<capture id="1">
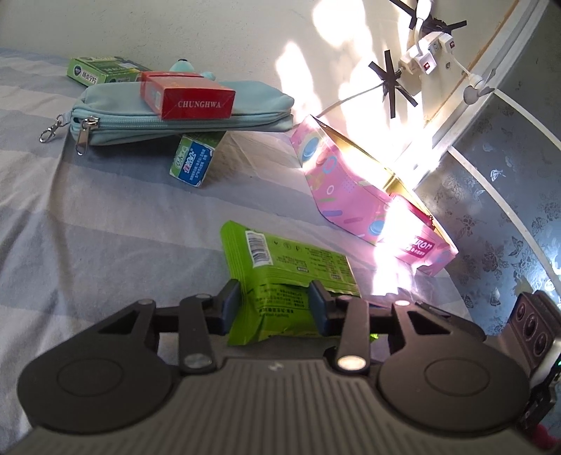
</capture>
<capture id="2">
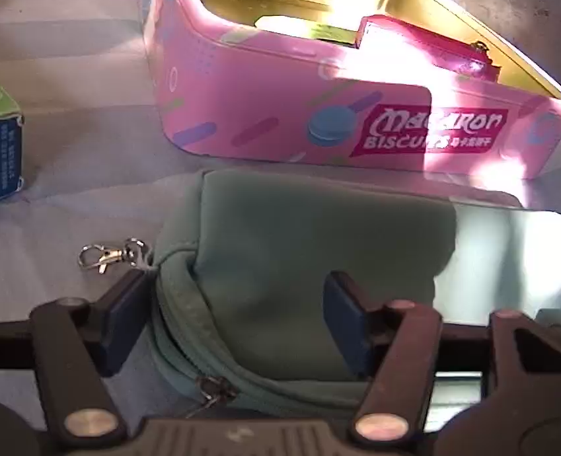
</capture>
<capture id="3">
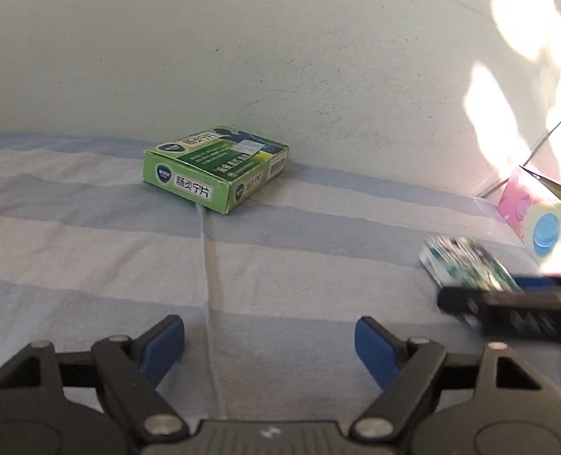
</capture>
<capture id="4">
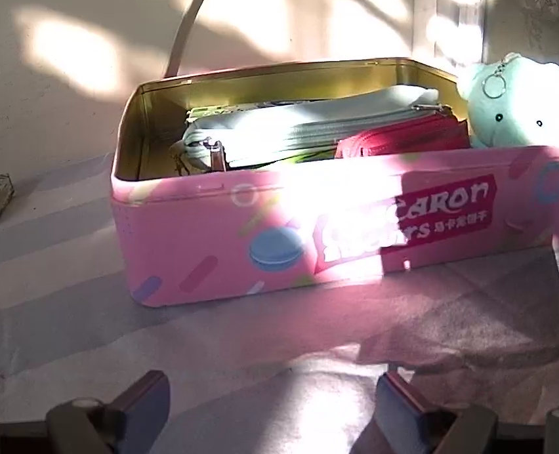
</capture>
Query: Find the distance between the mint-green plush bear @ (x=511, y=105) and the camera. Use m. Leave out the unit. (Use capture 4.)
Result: 0.292
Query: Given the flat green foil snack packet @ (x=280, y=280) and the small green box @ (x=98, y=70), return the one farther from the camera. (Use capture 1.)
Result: small green box
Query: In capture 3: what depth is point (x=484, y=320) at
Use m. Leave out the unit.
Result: 0.149
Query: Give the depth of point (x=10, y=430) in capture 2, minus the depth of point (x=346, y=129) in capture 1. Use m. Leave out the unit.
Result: -0.553
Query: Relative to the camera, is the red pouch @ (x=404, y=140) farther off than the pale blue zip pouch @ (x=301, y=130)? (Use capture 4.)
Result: No.
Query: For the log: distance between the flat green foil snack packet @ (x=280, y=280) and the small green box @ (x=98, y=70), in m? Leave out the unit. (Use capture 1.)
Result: 0.319
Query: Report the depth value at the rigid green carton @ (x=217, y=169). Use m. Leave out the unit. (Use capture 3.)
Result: 0.254
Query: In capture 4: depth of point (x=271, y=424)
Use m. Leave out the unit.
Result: 0.188
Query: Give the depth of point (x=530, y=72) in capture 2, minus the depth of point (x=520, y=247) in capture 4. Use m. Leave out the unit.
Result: 0.082
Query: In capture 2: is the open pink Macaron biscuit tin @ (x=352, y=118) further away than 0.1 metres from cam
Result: Yes.
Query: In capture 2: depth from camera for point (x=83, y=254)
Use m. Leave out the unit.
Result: 0.178
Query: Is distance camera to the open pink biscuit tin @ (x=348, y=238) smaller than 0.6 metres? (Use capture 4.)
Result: Yes.
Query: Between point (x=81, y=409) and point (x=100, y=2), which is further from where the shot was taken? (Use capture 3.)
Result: point (x=100, y=2)
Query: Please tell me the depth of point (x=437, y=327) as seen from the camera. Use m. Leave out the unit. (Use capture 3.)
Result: 0.197
